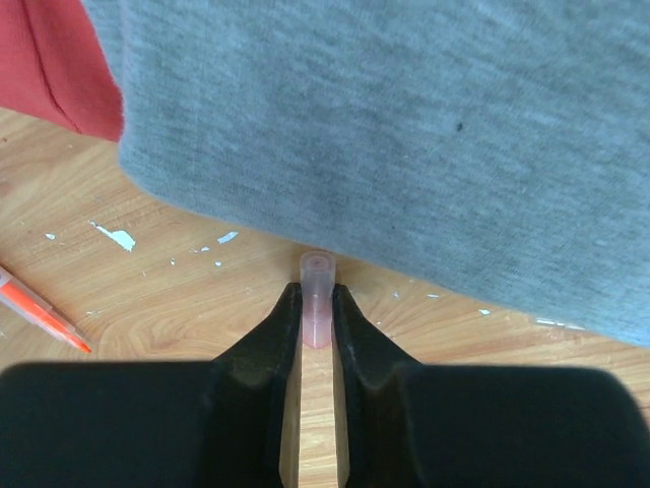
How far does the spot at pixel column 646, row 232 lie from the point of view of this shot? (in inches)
roughly 3.5 inches
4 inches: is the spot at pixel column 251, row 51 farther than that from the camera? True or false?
false
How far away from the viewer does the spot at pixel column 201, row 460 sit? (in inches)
roughly 1.4 inches
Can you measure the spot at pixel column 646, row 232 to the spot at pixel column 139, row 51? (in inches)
roughly 4.5 inches
